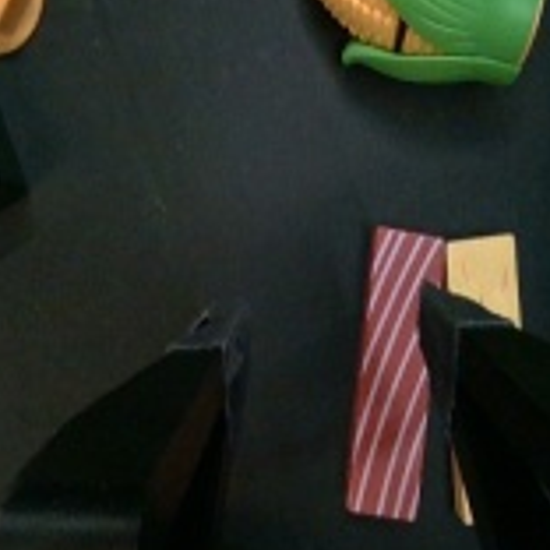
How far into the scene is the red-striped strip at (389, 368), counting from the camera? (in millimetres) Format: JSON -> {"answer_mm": 187}
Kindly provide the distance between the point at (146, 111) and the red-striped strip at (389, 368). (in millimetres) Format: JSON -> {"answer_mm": 107}
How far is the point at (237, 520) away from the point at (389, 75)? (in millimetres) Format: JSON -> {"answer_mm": 128}
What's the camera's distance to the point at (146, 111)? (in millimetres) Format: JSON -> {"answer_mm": 194}
